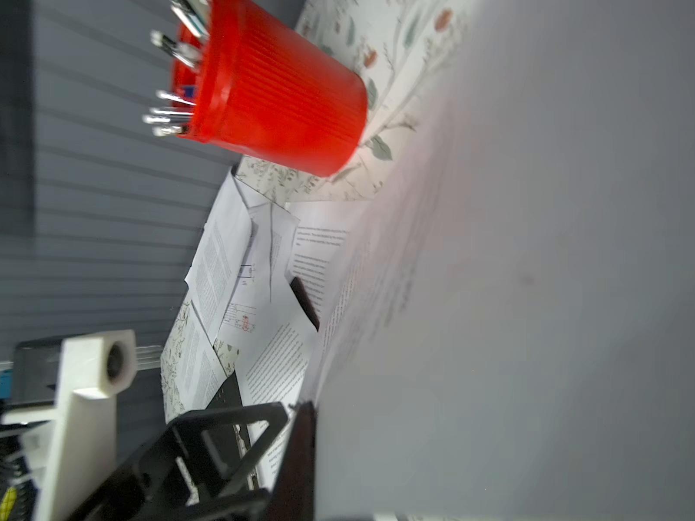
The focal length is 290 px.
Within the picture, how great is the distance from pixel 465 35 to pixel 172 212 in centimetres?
54.8

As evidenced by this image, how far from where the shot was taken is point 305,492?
2.43 inches

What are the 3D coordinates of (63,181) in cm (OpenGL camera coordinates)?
(-45.0, 11.7, -41.6)

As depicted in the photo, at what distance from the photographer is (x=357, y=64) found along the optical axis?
300mm

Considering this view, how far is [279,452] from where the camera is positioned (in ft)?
1.165

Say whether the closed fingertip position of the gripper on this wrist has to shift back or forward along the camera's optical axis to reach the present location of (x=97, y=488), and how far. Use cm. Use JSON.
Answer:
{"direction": "forward", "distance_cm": 5.5}

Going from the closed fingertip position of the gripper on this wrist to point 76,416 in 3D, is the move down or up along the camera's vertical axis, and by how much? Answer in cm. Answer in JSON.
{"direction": "down", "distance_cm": 2.7}

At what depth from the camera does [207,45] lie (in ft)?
0.598

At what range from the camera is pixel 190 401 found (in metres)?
0.606

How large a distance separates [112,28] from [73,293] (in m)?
0.514

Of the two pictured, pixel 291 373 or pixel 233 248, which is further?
pixel 233 248

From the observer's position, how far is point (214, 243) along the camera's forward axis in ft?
1.799

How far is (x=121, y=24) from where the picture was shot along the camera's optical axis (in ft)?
1.072

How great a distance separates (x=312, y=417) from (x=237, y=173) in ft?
1.610

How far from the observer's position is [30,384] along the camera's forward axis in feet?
0.437

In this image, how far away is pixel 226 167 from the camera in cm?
53.6

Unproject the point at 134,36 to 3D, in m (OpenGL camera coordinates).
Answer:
(-0.271, 0.267, -0.341)

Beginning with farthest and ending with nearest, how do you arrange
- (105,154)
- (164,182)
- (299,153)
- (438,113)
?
1. (164,182)
2. (105,154)
3. (299,153)
4. (438,113)

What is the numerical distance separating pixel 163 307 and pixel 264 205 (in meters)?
0.529

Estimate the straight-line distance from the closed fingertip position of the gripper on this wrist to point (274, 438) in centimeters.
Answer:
14.3

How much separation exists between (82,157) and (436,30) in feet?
1.658

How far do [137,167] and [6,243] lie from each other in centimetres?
25.5

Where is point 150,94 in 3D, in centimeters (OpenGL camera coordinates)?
(-28.6, 22.5, -39.1)

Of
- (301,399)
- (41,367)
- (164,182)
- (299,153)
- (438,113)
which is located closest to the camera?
(41,367)

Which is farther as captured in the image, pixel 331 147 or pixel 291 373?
pixel 291 373

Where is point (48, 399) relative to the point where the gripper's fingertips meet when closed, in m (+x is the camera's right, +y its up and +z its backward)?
(-0.141, -0.018, -0.040)
